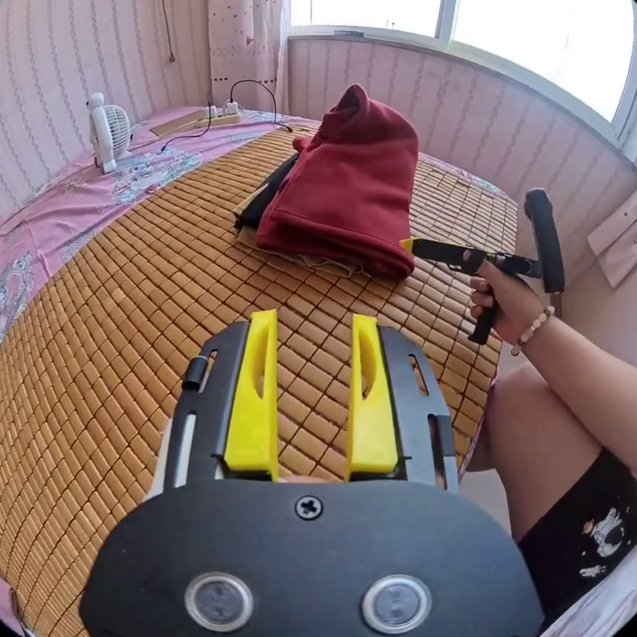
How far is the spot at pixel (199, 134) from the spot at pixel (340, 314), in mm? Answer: Roughly 1361 mm
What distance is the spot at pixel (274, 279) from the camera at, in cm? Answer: Roughly 52 cm
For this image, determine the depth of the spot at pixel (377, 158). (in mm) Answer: Roughly 494 mm
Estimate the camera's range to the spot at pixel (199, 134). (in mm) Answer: Roughly 1061 mm
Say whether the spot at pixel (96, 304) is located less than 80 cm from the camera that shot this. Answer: Yes
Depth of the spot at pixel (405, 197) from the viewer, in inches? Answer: Roughly 21 in
